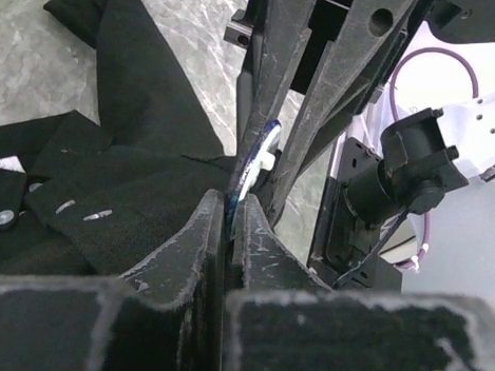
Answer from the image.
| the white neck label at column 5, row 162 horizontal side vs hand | left |
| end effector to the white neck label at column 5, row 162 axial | 129 millimetres |
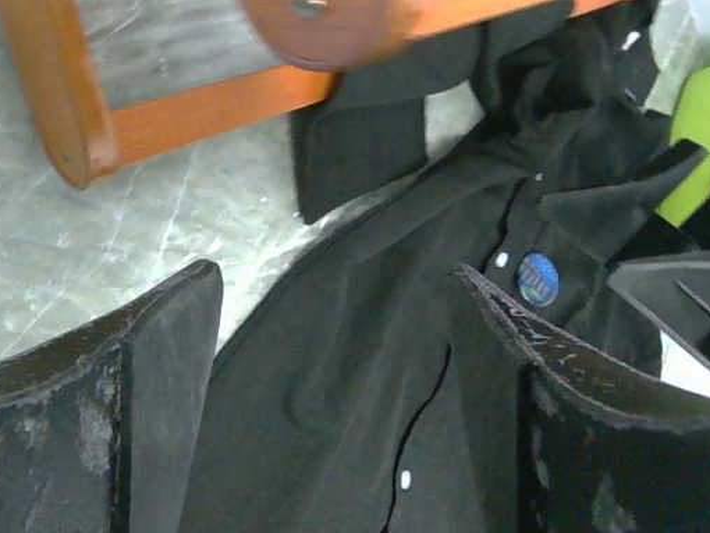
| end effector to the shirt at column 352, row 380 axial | 53 millimetres |
